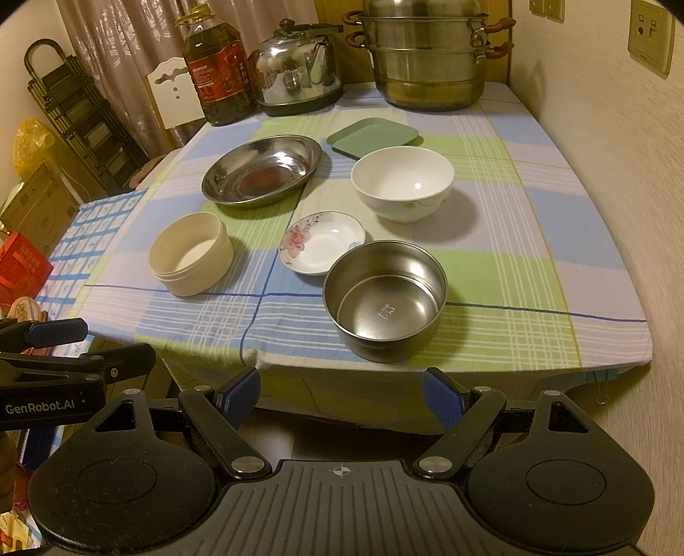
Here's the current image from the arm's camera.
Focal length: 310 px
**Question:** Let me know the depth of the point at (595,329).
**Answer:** It's roughly 26cm from the lens.

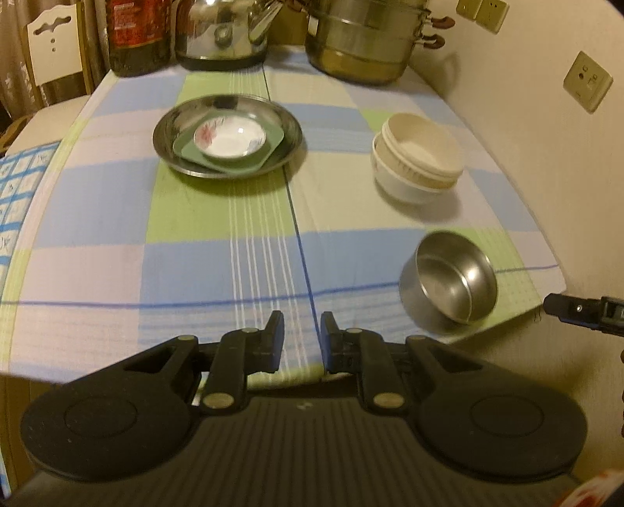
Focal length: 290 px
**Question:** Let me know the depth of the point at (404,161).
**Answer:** It's roughly 31cm from the lens.

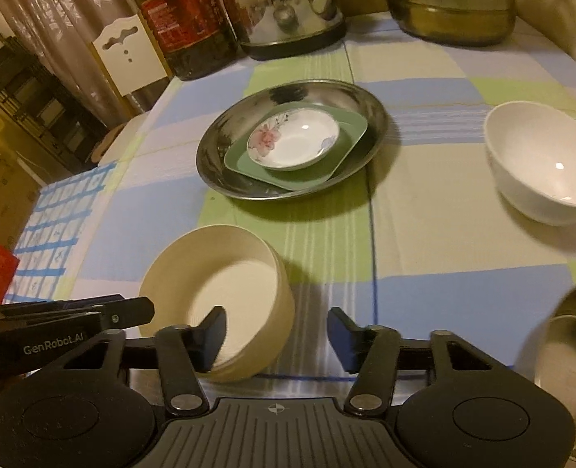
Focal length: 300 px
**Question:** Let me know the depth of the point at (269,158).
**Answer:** It's roughly 34cm from the lens.

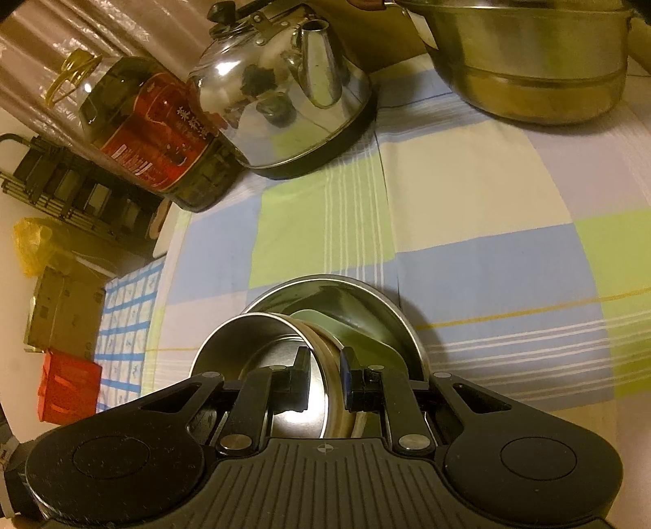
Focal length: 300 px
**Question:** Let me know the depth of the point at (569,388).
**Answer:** It's roughly 16cm from the lens.

